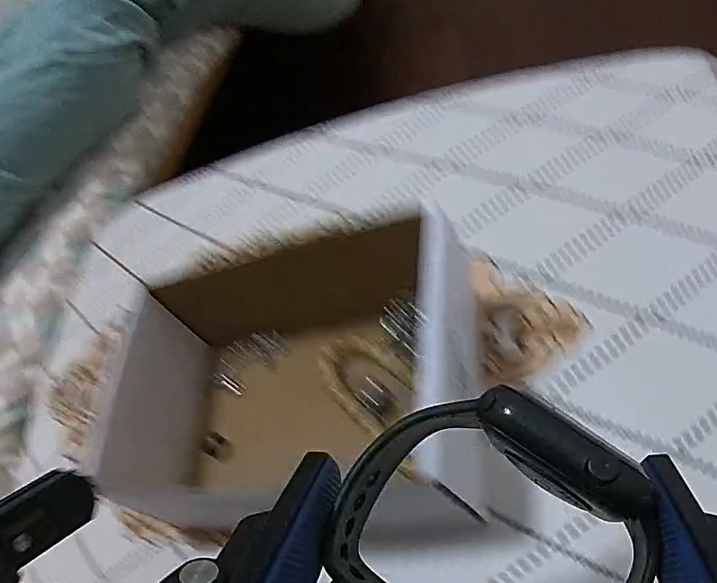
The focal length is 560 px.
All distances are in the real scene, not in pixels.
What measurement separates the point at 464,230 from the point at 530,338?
0.083 m

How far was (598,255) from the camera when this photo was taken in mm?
263

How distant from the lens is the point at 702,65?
1.019 feet

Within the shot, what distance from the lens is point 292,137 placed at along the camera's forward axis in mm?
1308

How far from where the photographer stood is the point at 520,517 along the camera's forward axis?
0.208m

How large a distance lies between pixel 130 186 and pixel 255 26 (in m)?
0.505

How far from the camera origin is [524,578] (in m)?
0.193

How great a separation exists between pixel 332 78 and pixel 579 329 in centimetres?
130.8

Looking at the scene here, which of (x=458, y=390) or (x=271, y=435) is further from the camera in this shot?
(x=271, y=435)

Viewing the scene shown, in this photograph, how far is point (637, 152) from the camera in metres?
0.290

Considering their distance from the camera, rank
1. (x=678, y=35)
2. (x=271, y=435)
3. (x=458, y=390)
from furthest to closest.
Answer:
(x=678, y=35)
(x=271, y=435)
(x=458, y=390)

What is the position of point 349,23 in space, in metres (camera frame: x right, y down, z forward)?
(-0.063, -0.827, 1.594)

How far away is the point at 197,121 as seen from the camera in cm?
79.9

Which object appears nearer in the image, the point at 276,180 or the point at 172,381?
the point at 172,381

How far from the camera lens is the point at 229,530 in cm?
26.6

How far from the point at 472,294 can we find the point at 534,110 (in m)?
0.161

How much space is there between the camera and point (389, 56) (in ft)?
4.458

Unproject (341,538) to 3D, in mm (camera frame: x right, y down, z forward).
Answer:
(-5, 47, 99)

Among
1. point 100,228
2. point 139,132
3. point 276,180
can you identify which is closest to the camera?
point 276,180

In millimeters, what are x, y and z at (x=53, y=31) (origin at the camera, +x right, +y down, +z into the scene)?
(-389, -310, 550)

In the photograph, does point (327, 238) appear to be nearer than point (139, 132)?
Yes

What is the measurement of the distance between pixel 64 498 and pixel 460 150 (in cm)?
30.0

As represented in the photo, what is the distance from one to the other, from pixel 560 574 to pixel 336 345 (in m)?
0.159
